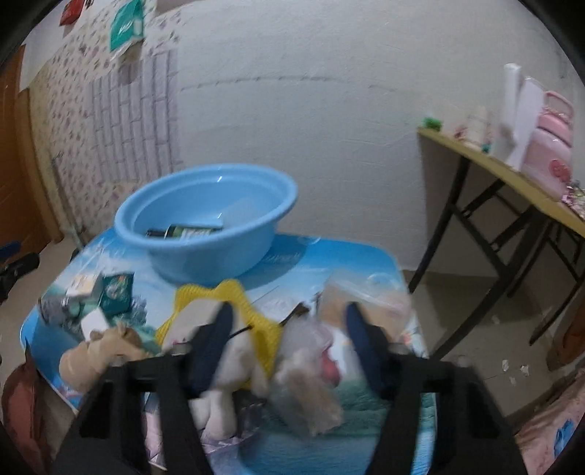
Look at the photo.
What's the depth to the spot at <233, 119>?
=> Approximately 68.9 cm
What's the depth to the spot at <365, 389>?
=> Approximately 16.9 cm
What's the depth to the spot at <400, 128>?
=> Approximately 63.1 cm
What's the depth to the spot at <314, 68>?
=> Approximately 55.3 cm
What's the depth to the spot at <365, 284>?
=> Approximately 20.2 cm
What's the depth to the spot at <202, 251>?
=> Approximately 21.5 cm
